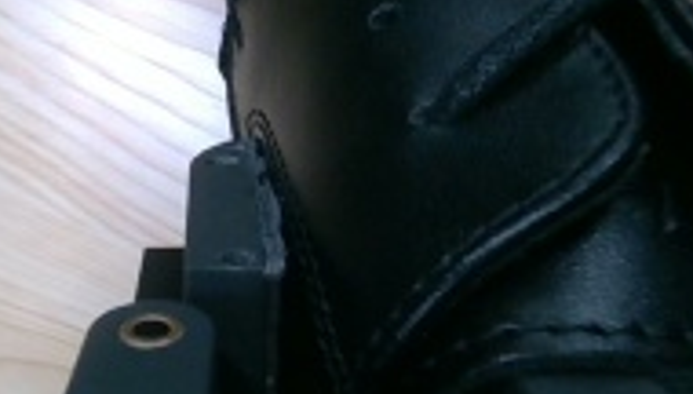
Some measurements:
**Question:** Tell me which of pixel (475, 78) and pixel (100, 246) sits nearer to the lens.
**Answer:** Pixel (475, 78).

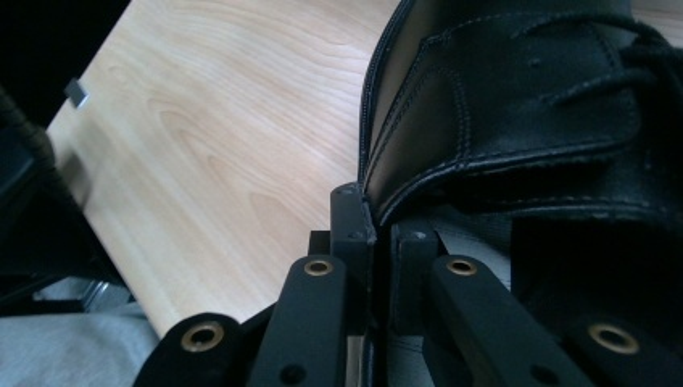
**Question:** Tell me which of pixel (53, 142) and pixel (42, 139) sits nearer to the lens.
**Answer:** Pixel (42, 139).

